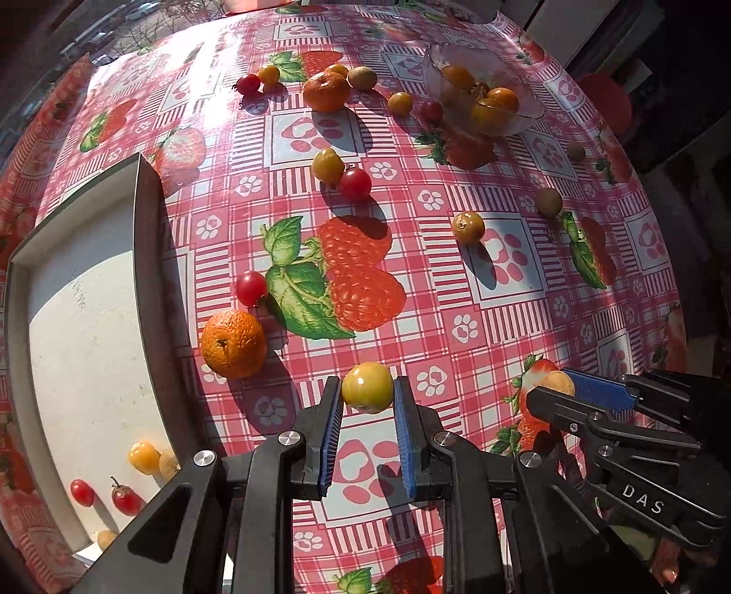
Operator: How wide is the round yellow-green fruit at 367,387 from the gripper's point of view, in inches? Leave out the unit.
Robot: 0.8
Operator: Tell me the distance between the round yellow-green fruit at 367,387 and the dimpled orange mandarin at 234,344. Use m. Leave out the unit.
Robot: 0.067
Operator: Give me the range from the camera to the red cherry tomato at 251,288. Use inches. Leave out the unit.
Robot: 5.6
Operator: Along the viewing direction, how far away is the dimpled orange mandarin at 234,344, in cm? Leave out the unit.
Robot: 12.4
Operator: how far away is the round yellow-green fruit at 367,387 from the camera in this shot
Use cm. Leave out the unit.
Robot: 10.8
